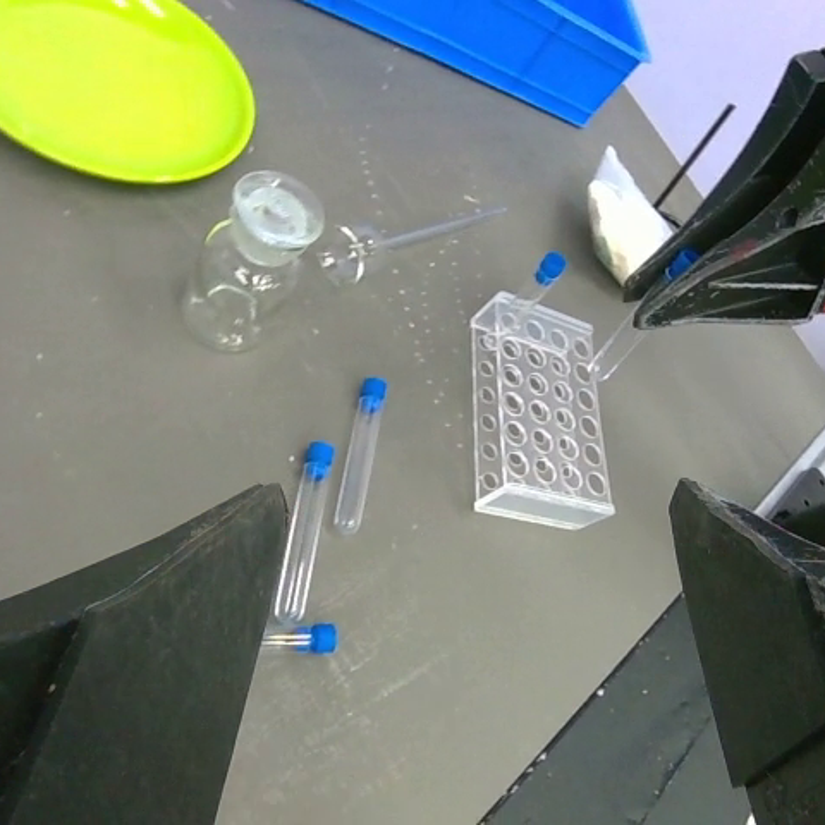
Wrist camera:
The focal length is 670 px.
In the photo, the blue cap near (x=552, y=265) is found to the right of the gripper.
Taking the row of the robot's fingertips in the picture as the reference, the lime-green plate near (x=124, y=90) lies above it.
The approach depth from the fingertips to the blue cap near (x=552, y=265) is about 21.6 cm.
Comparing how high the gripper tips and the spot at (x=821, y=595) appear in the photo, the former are higher.
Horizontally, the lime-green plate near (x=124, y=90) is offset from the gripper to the left.
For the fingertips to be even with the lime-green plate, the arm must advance 28.6 cm.
